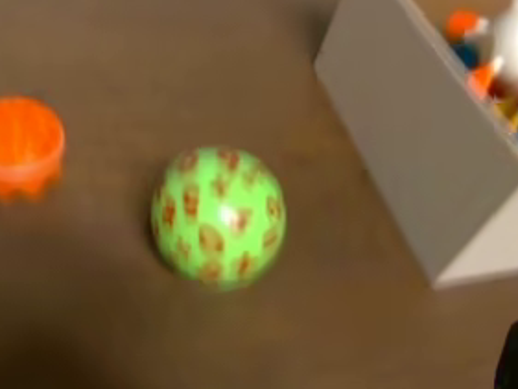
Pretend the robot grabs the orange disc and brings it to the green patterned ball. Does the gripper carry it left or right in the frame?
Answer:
right
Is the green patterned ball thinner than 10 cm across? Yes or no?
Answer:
yes
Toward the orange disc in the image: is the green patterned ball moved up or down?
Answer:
up
